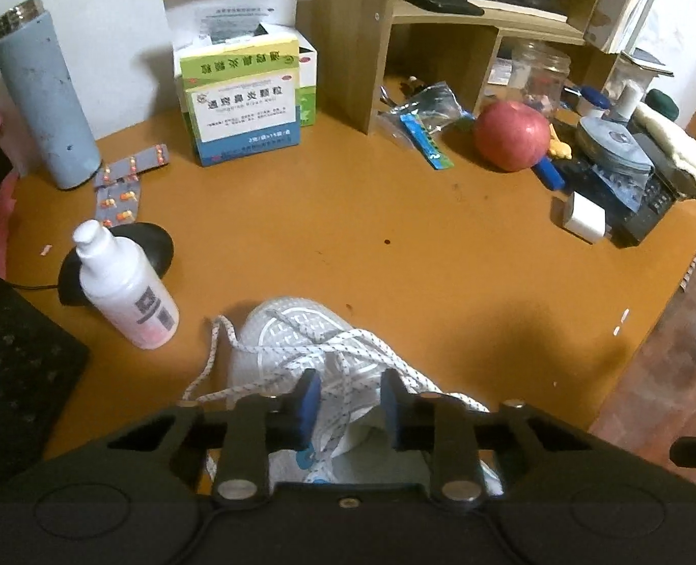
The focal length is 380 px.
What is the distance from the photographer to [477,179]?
0.363 m

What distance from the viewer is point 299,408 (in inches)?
3.83

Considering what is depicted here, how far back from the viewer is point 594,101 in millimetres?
452

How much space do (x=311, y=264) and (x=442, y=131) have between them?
9.31 inches

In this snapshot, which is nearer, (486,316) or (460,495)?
(460,495)

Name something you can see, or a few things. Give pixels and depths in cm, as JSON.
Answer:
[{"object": "black mouse", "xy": [158, 246], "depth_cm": 26.8}, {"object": "shoe", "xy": [296, 333], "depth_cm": 20.3}, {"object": "white bottle", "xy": [128, 287], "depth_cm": 19.1}]

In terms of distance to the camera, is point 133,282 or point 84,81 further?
point 84,81

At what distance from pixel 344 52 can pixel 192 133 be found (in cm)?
17.9

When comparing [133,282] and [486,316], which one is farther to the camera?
[486,316]

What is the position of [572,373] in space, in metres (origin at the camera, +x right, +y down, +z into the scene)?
(0.179, 0.072, 0.258)

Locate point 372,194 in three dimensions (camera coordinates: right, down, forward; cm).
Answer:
(2.2, -8.1, 34.0)

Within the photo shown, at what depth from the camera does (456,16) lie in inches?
11.66

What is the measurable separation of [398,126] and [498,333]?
0.803 feet

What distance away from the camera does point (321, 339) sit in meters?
0.199

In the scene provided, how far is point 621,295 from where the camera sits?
0.302 m

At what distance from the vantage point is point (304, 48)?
1.024ft

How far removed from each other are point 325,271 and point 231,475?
0.234 m

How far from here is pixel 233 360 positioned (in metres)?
0.207
